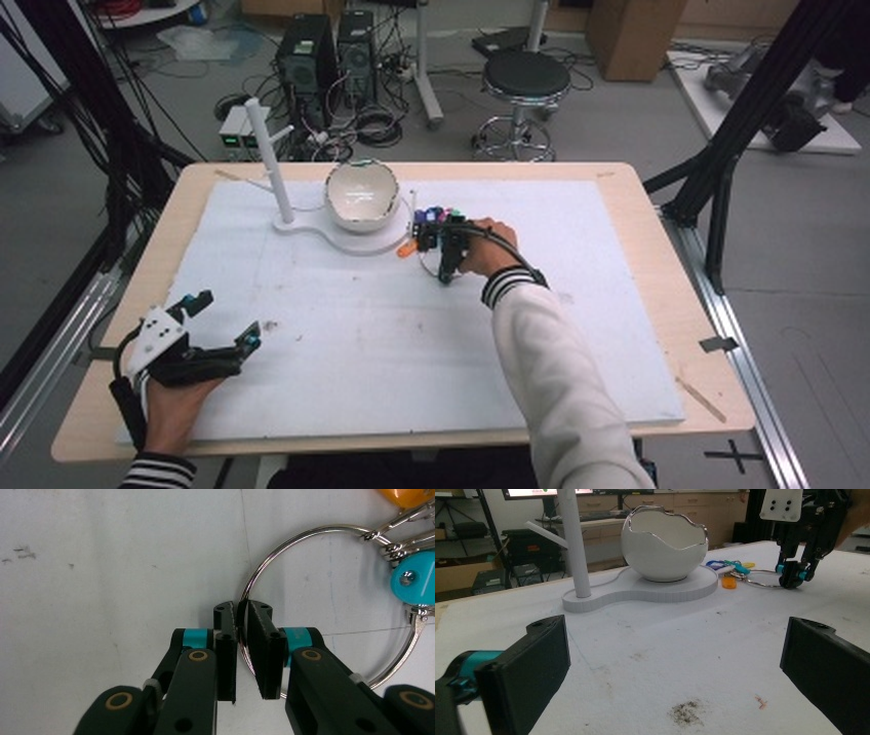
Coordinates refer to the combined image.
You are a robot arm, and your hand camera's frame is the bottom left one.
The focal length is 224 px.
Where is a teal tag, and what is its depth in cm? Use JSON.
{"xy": [416, 586], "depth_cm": 9.0}
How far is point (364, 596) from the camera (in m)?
0.102
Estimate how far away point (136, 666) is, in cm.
11.3
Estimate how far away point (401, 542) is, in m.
0.092
